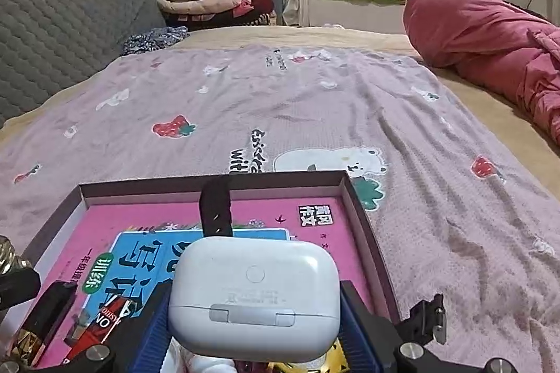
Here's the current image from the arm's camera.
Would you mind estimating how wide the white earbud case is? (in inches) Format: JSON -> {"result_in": 2.2}
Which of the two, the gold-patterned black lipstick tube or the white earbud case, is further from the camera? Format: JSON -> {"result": "gold-patterned black lipstick tube"}
